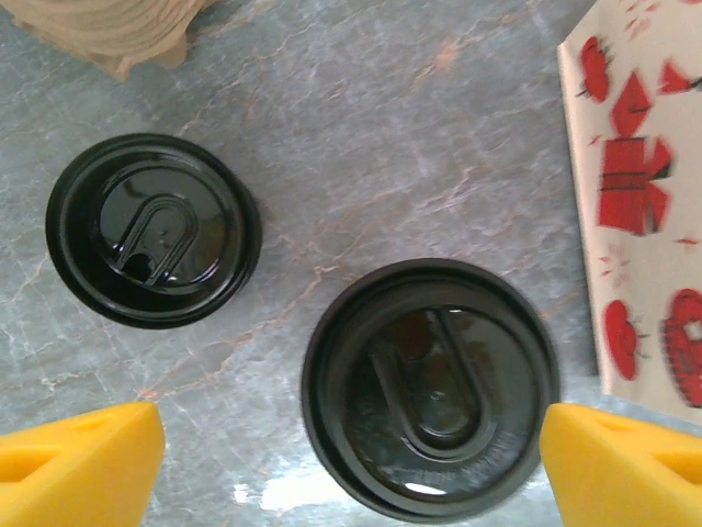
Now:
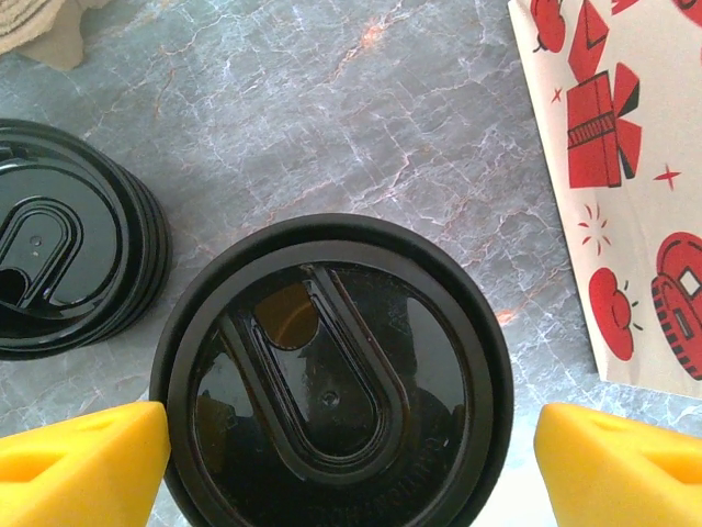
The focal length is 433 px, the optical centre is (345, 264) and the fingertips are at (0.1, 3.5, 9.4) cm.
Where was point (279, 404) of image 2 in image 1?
[403, 399]
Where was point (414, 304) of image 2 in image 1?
[503, 337]
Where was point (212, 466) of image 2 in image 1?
[356, 435]
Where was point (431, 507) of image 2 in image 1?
[504, 476]
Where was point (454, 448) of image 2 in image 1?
[521, 439]
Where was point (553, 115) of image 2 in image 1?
[588, 157]
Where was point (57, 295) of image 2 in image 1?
[175, 276]
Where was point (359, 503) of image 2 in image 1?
[454, 470]
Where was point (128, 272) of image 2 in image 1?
[239, 263]
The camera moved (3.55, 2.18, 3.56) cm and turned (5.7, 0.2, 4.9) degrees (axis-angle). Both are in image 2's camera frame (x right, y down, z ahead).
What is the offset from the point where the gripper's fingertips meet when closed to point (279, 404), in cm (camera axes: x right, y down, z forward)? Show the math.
Same point in image 1: (403, 399)
Lens distortion: small
Without the rotation = (403, 399) rotated by (-5.7, -0.2, -4.9) degrees = (417, 442)
Shift in x = 417 − 279 = 138 px
Pixels from centre = 417 − 345 = 72 px
Depth = (focal length × move right − pixels from centre × move ahead) ÷ shift = (433 × 3.55 − 72 × 3.56) ÷ 138 = (1537.15 − 256.32) ÷ 138 = 1280.83 ÷ 138 = 9.3 cm
Right of the camera = (x − centre x) × depth ÷ focal length = (279 − 345) × 9.3 ÷ 433 = -1.4 cm
Down from the camera = (y − centre y) × depth ÷ focal length = (404 − 264) × 9.3 ÷ 433 = 3.0 cm
Offset = (right, down, depth) − fingertips = (-1.4, 3.0, 9.3) − (0.1, 3.5, 9.4) = (-1.5, -0.5, -0.1) cm
Between the fingers? yes
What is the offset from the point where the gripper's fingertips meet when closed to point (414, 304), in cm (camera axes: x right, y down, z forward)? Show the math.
Same point in image 1: (503, 337)
Lens distortion: small
Without the rotation = (503, 337) rotated by (-5.7, -0.2, -4.9) degrees = (512, 368)
Shift in x = 512 − 414 = 98 px
Pixels from centre = 512 − 345 = 167 px
Depth = (focal length × move right − pixels from centre × move ahead) ÷ shift = (433 × 3.55 − 167 × 3.56) ÷ 98 = (1537.15 − 594.52) ÷ 98 = 942.63 ÷ 98 = 9.6 cm
Right of the camera = (x − centre x) × depth ÷ focal length = (414 − 345) × 9.6 ÷ 433 = 1.5 cm
Down from the camera = (y − centre y) × depth ÷ focal length = (304 − 264) × 9.6 ÷ 433 = 0.9 cm
Offset = (right, down, depth) − fingertips = (1.5, 0.9, 9.6) − (0.1, 3.5, 9.4) = (1.4, -2.6, 0.2) cm
Between the fingers? no
